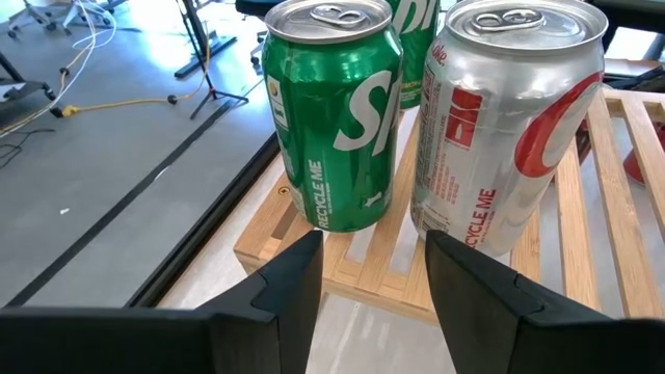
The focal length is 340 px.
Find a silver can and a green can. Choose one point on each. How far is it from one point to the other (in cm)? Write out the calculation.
Silver can: pixel (503, 124), depth: about 12.0 cm
Green can: pixel (331, 114), depth: about 14.3 cm
Gap in the image plane: about 6.2 cm
Depth gap = 14.3 - 12.0 = 2.3 cm
Total distance = sqrt(gap in the image plane^2 + depth gap^2) = sqrt(6.2^2 + 2.3^2) = 6.6 cm
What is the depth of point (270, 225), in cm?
22.6
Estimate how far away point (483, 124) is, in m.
0.12
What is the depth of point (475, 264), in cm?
7.9
